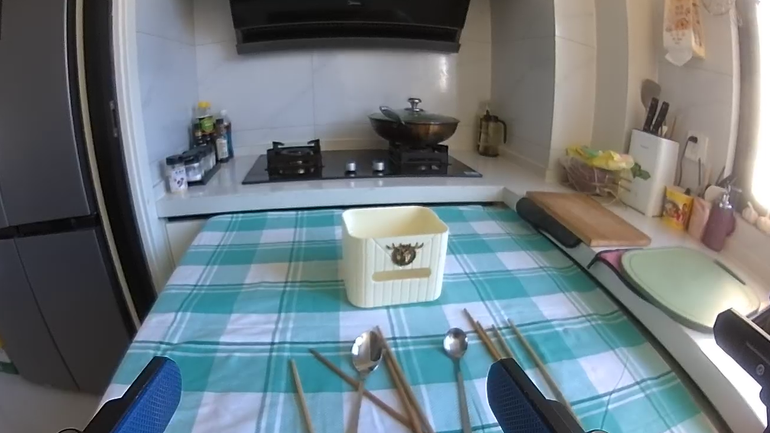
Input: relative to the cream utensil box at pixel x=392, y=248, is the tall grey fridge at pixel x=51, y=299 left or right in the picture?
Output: Left
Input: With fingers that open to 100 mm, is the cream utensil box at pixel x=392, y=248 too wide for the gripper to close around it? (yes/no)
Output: Yes
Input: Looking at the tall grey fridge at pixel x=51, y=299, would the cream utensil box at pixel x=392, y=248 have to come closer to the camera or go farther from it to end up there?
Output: Farther
